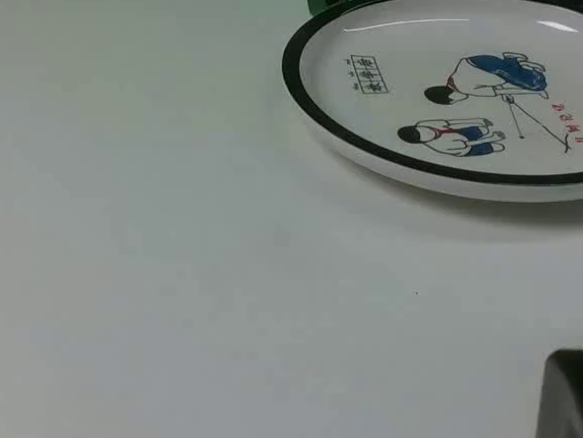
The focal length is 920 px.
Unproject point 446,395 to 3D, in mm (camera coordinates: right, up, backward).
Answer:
(50, -57, -302)

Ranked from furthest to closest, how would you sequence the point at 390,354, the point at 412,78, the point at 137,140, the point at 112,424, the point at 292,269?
the point at 412,78 → the point at 137,140 → the point at 292,269 → the point at 390,354 → the point at 112,424

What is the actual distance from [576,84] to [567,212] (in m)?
0.102

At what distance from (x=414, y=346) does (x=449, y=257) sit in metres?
0.051

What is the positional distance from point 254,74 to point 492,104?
0.396 feet

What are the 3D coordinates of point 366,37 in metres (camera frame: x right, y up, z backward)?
(0.040, 0.096, -0.484)

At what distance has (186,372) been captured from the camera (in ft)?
1.008

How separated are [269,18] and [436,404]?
292 mm

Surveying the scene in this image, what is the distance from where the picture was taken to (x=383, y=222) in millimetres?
374

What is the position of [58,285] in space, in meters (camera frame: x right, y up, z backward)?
(-0.086, -0.025, -0.339)

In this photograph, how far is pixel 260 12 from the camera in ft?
1.739

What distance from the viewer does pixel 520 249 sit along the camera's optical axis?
363 mm

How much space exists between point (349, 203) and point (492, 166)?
0.216 ft

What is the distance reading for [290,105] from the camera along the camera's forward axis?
0.448 metres

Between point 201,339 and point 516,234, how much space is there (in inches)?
5.34

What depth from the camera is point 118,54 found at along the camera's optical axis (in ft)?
1.589

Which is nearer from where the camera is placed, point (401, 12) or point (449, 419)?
point (449, 419)

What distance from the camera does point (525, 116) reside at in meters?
0.434

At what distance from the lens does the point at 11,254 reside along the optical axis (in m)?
0.353

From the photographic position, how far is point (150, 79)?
463mm

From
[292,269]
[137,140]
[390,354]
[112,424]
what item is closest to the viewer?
[112,424]

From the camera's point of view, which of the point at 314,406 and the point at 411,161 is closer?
the point at 314,406

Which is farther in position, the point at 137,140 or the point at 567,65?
the point at 567,65
